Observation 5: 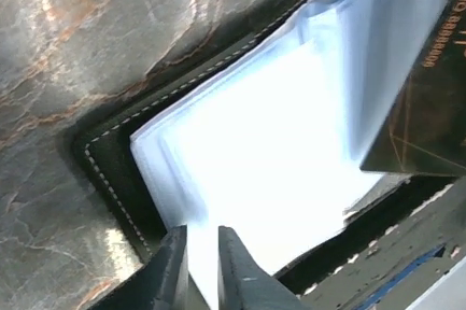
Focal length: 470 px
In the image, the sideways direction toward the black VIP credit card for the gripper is right.
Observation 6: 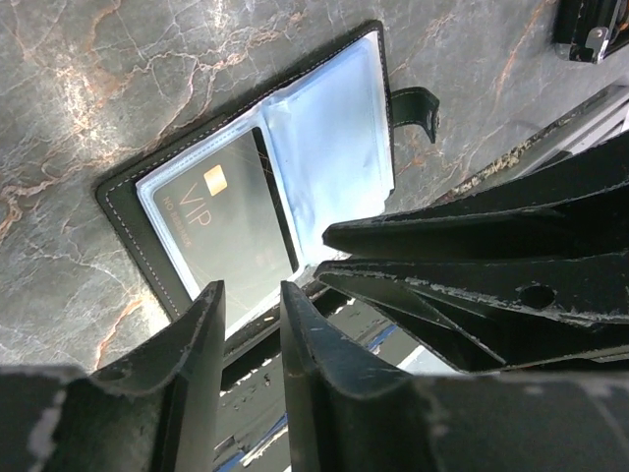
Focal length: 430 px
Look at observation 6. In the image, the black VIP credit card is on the left.
